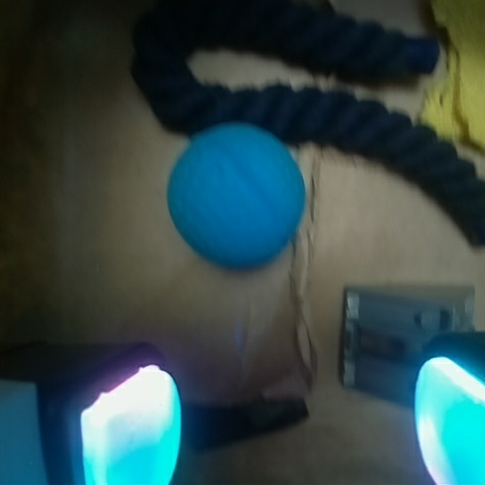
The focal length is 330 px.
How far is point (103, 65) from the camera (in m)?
0.14
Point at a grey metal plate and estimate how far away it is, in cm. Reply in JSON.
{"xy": [408, 338], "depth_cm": 14.9}
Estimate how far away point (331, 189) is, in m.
0.17
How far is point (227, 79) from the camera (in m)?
0.15
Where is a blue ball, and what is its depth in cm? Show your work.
Position in the image: (236, 195)
Opposite edges: (180, 156), (293, 234)
Apparent size = sqrt((293 - 180)^2 + (234 - 156)^2) = 137 px
True size: about 5.0 cm
Distance from the camera = focal length * true size / apparent size = 330 * 5.0 / 137 = 12.0 cm
